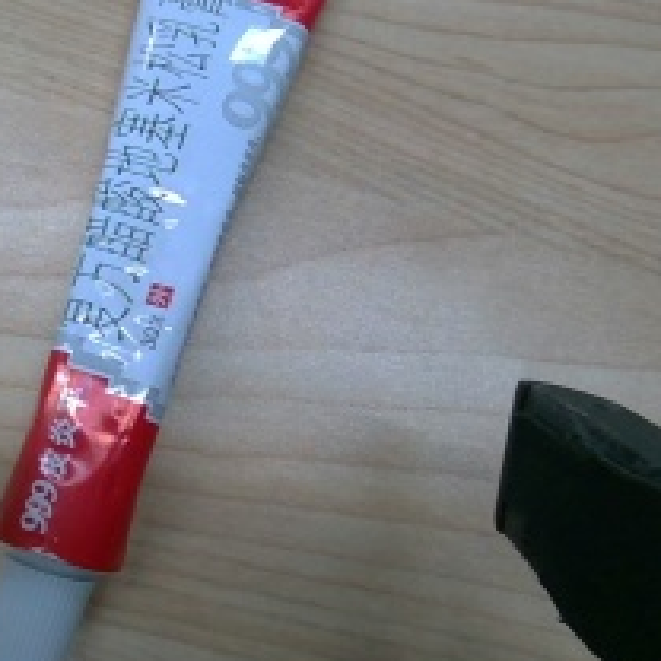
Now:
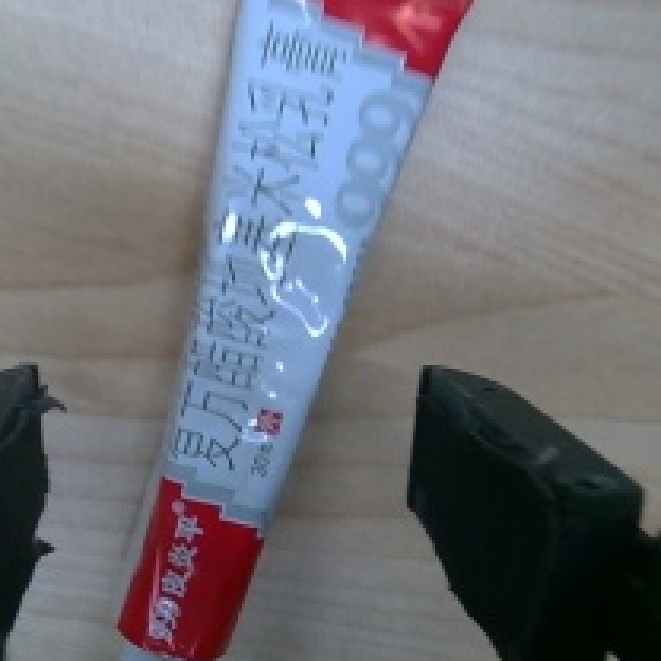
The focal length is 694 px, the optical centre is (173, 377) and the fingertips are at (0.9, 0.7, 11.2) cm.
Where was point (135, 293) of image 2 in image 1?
[46, 214]
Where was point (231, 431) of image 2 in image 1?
[121, 302]
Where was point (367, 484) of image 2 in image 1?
[279, 421]
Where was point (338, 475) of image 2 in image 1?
[248, 408]
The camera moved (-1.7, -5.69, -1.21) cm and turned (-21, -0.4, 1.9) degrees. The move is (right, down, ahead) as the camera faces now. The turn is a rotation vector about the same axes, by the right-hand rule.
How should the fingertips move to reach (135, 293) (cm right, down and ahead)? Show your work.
In image 1: (46, 214)
Lens distortion: small
With the camera's turn undone = (46, 214) rotated by (21, 0.4, -1.9) degrees = (18, -89)
Disparity in y = -89 − 293 = -382 px
Pixels from centre = -89 − 377 = -466 px
Depth = (focal length × move down − pixels from centre × move ahead) / disparity = (694 × (-5.69) − (-466) × (-1.21)) / (-382) = (-3948.86 − 563.86) / (-382) = -4512.72 / (-382) = 11.8 cm
Right of the camera = (x − centre x) × depth / focal length = (135 − 173) × 11.8 / 694 = -0.6 cm
Down from the camera = (y − centre y) × depth / focal length = (293 − 377) × 11.8 / 694 = -1.4 cm
From the fingertips = (right, down, depth) − fingertips = (-0.6, -1.4, 11.8) − (0.9, 0.7, 11.2) = (-1.5, -2.1, 0.6) cm
If I closed now, would that point be between the fingertips? maybe
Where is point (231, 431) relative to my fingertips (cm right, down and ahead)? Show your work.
In image 1: (121, 302)
Lens distortion: small
With the camera's turn undone = (121, 302) rotated by (21, 0.4, -1.9) degrees = (113, 23)
Disparity in y = 23 − 431 = -408 px
Pixels from centre = 23 − 377 = -354 px
Depth = (focal length × move down − pixels from centre × move ahead) / disparity = (694 × (-5.69) − (-354) × (-1.21)) / (-408) = (-3948.86 − 428.34) / (-408) = -4377.2 / (-408) = 10.7 cm
Right of the camera = (x − centre x) × depth / focal length = (231 − 173) × 10.7 / 694 = 0.9 cm
Down from the camera = (y − centre y) × depth / focal length = (431 − 377) × 10.7 / 694 = 0.8 cm
From the fingertips = (right, down, depth) − fingertips = (0.9, 0.8, 10.7) − (0.9, 0.7, 11.2) = (0.0, 0.1, -0.5) cm
If I closed now, would that point be between the fingertips? yes
